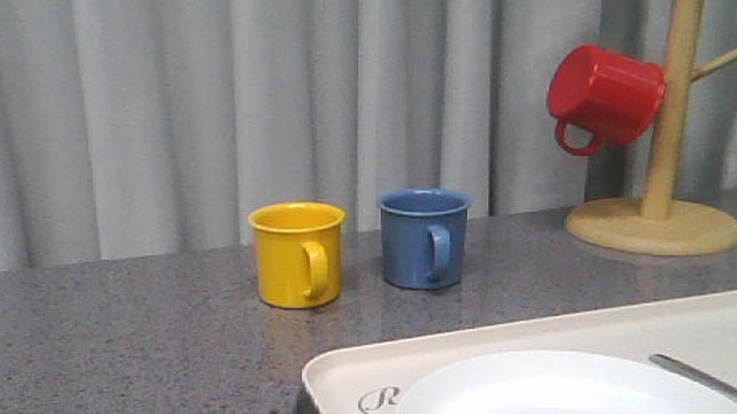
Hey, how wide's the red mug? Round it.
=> approx. 0.10 meters
